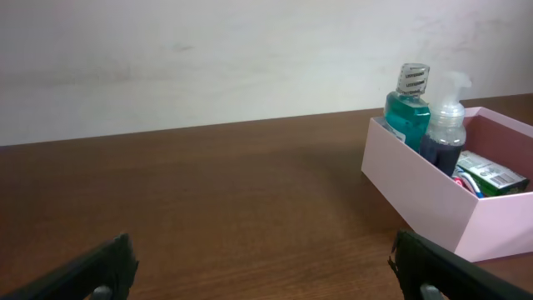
The mouthwash bottle at <405, 107>, left or right of the fingertips, and how much, in mm? Answer: 171 right
Robot self-check: advance 100 millimetres in gripper direction; still short of the mouthwash bottle at <405, 107>? Return a boolean. Answer: true
How much left-right adjustment before the fingers are lined up with the container at <480, 227>, in mm? Answer: 203 right
After a 300 millimetres push forward along its pointing axis, is the end effector still shy of the container at <480, 227>? Return a boolean. Answer: false
